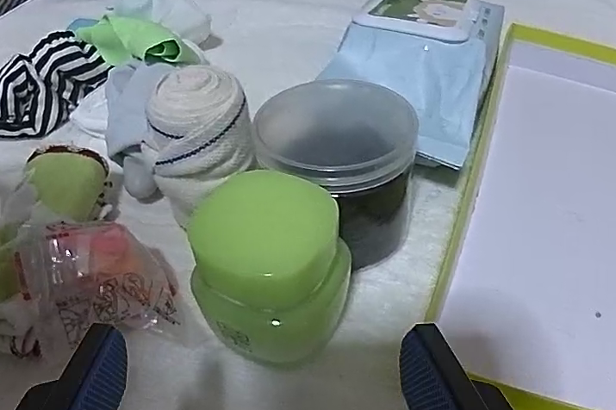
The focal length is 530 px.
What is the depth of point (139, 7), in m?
0.36
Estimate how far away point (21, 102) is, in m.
0.34
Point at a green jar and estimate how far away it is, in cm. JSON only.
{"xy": [273, 265], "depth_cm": 16.4}
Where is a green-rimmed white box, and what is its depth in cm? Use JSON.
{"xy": [604, 284], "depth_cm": 20.2}
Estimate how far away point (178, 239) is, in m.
0.26
